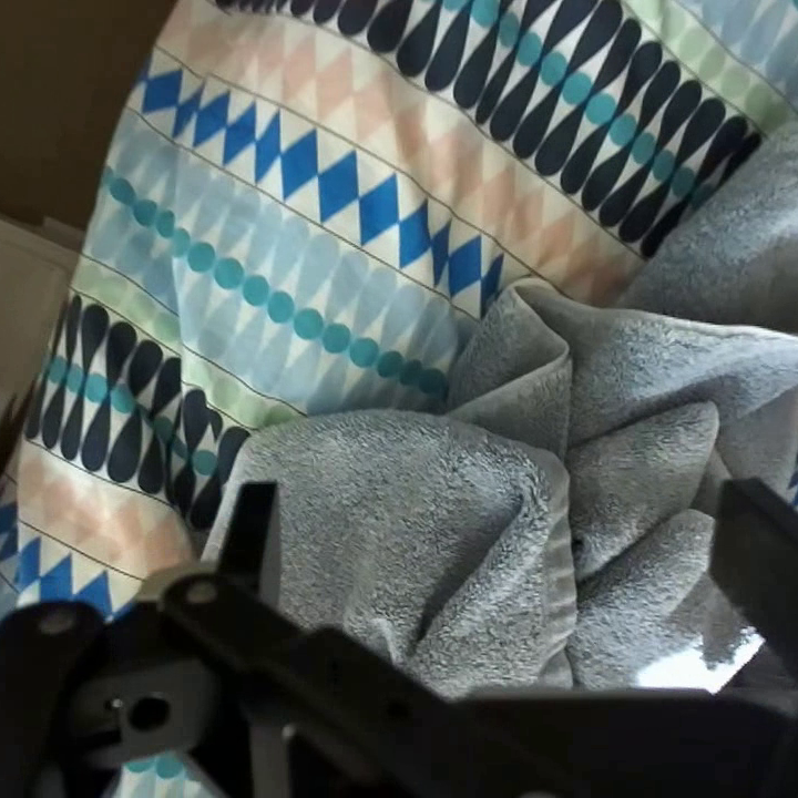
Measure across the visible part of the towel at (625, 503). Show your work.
Physical size ≈ 25.9 cm
Edge pixels: (503, 292), (716, 661)
Size in the image = sqrt((716 - 503)^2 + (661 - 292)^2) = 426 px
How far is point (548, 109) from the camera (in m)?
0.453
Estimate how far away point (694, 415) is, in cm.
46.4
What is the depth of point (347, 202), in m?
0.430
